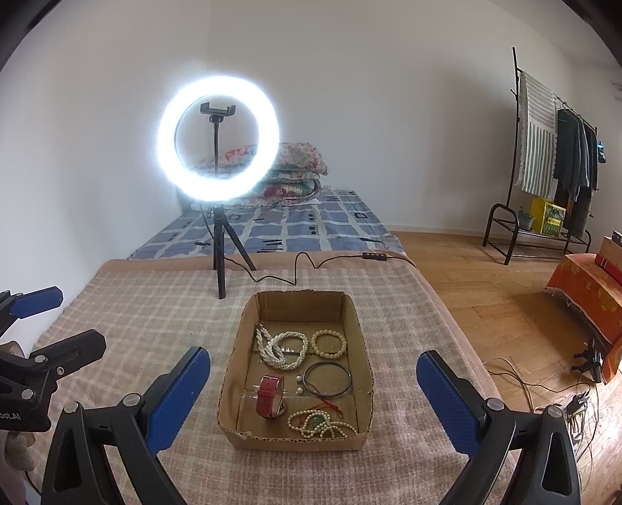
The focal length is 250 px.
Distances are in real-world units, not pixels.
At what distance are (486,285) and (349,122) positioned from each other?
4.379ft

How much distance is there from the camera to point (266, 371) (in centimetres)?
33.9

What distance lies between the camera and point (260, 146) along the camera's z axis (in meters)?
0.444

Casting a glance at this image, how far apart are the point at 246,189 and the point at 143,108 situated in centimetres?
80.5

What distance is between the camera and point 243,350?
13.39 inches

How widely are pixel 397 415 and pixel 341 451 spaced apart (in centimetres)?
9.1

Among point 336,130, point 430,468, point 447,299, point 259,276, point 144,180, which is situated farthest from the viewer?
point 336,130

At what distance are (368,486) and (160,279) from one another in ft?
2.121

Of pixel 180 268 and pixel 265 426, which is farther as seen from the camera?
pixel 180 268

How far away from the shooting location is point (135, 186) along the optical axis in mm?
803

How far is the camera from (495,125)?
1.442 m

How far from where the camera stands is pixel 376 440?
234 mm

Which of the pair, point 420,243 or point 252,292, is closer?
point 252,292

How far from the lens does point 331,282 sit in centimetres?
57.9

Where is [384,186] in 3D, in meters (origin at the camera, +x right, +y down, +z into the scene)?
(0.533, -0.486, 1.724)

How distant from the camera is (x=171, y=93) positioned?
37.33 inches

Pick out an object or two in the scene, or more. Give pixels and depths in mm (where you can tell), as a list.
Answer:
- orange-covered stand [593,302]
- white pearl necklace [282,348]
- clothes rack [553,164]
- red-strap watch [270,395]: 243 mm
- mattress [309,225]: 1004 mm
- tripod [219,247]: 529 mm

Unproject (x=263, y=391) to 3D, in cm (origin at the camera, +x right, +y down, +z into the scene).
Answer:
(-5.4, 15.5, 24.7)
